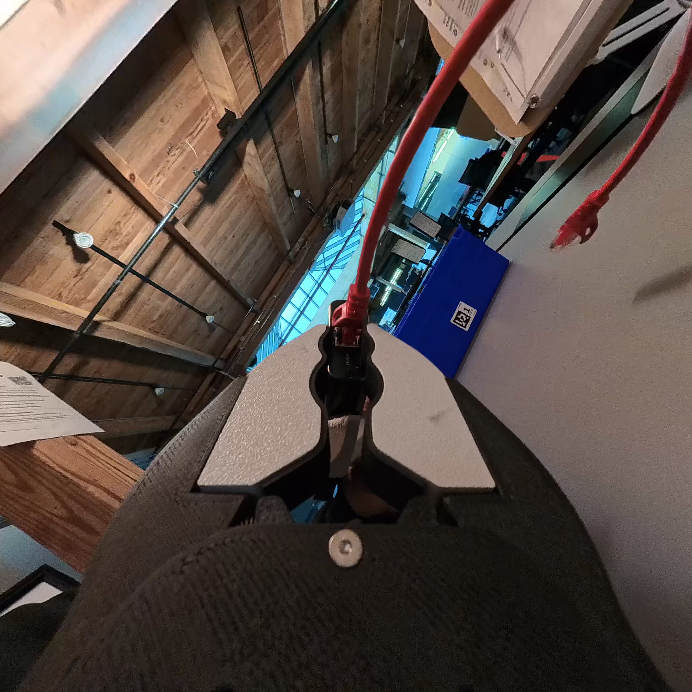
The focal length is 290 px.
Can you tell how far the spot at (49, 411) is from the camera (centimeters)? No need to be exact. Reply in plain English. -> The spot at (49, 411) has a depth from the camera of 87 cm.
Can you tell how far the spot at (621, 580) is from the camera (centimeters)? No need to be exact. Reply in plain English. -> The spot at (621, 580) has a depth from the camera of 11 cm.
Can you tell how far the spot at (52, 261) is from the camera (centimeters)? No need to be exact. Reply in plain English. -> The spot at (52, 261) has a depth from the camera of 235 cm.
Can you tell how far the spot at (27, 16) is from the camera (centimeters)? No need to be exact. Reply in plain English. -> The spot at (27, 16) has a depth from the camera of 125 cm.
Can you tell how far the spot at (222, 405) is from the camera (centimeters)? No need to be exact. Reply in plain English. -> The spot at (222, 405) has a depth from the camera of 8 cm.
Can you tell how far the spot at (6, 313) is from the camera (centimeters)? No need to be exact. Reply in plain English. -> The spot at (6, 313) has a depth from the camera of 221 cm.
